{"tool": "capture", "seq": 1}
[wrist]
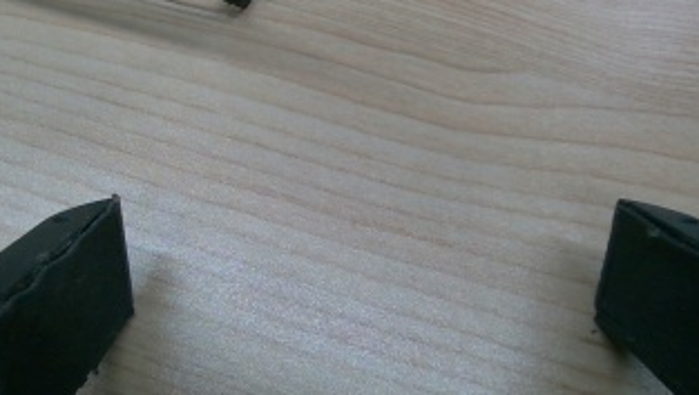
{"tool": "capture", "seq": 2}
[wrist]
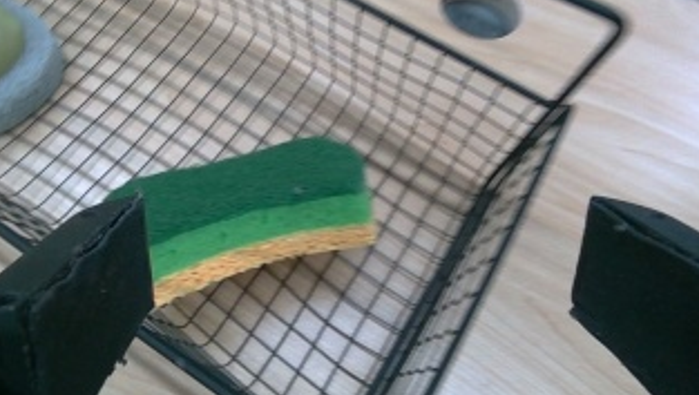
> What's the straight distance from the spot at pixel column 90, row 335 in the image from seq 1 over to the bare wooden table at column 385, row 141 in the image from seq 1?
Just about 72 millimetres.
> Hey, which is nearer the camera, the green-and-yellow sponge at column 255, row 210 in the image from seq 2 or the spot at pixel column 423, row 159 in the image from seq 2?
Should be the green-and-yellow sponge at column 255, row 210 in the image from seq 2.
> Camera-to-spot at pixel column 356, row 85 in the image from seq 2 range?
I'd estimate 265 millimetres.
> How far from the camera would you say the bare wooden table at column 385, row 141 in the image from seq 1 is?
Depth: 113 millimetres.
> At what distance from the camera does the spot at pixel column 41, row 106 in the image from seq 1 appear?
The camera is 113 millimetres from the spot at pixel column 41, row 106 in the image from seq 1.
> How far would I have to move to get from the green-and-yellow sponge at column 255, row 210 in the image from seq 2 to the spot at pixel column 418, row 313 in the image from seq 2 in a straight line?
Estimated: 94 millimetres.
